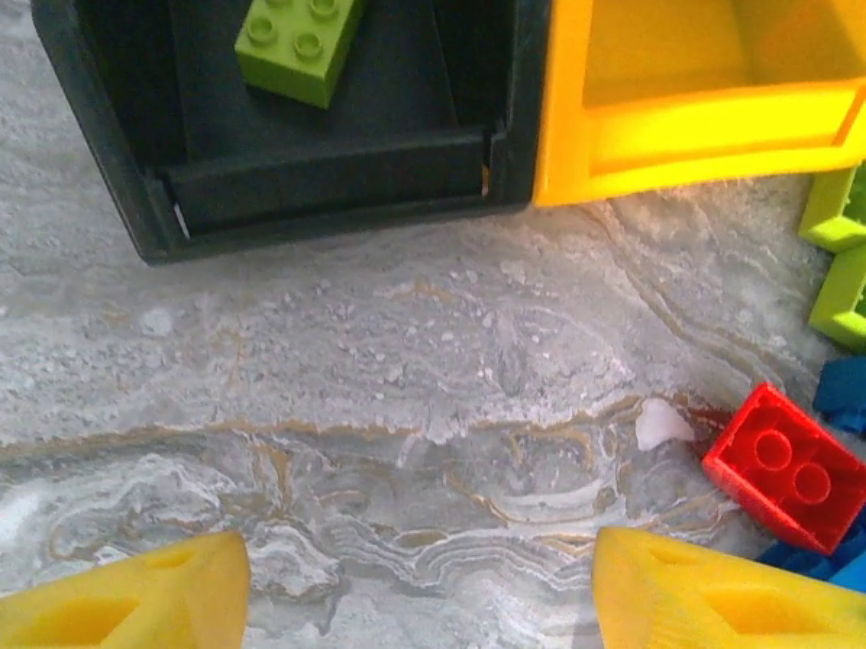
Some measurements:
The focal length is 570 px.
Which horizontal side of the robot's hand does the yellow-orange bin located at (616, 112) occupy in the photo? Right.
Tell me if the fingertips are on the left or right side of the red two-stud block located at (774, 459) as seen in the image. Left.
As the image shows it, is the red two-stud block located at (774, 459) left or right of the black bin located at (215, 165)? Right.
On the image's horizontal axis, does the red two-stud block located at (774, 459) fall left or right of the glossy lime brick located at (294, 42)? Right.
